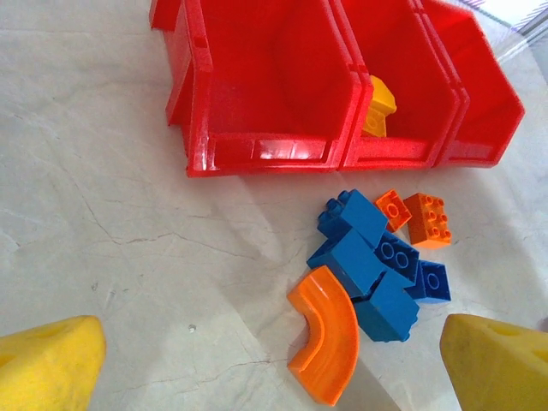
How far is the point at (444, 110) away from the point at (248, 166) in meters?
0.198 m
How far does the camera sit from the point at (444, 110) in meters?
0.301 m
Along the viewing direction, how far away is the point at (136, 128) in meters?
0.232 m
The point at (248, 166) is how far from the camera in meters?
0.224 m
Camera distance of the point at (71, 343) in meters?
0.079 m
